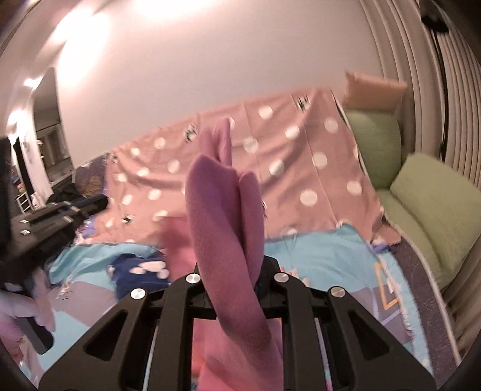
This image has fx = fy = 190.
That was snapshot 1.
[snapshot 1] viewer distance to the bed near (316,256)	43.8 cm.
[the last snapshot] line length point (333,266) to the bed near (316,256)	6.1 cm.
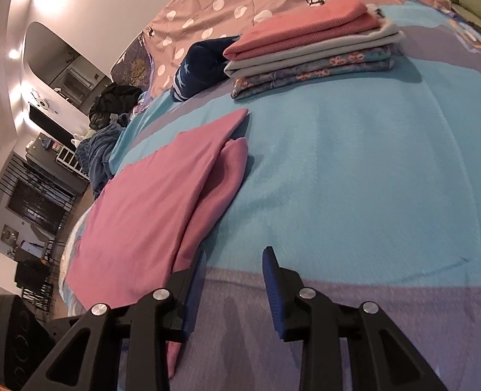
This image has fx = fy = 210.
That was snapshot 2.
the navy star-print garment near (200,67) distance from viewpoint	33.9 cm.
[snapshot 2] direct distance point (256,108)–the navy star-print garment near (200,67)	19.2 cm.
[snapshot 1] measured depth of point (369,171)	70.1 cm.
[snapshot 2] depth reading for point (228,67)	23.9 cm.
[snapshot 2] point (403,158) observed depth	11.6 cm.
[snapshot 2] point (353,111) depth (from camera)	15.8 cm.
